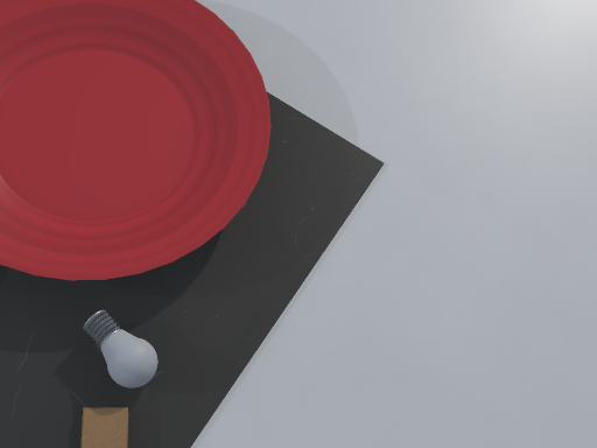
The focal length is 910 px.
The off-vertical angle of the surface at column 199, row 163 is 67°.
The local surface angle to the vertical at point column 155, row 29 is 60°.
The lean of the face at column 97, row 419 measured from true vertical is 90°.
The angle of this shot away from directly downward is 27°.
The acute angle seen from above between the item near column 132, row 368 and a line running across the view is 46°.
